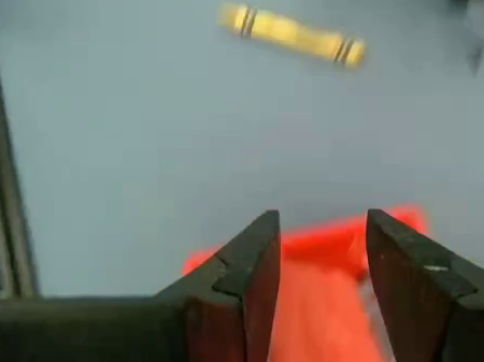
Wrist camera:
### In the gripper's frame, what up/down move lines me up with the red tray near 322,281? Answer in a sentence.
The up/down move of the end effector in its own frame that lines it up with the red tray near 322,281 is 8.2 cm down.

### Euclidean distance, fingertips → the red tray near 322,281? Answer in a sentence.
The fingertips are 11.3 cm from the red tray near 322,281.

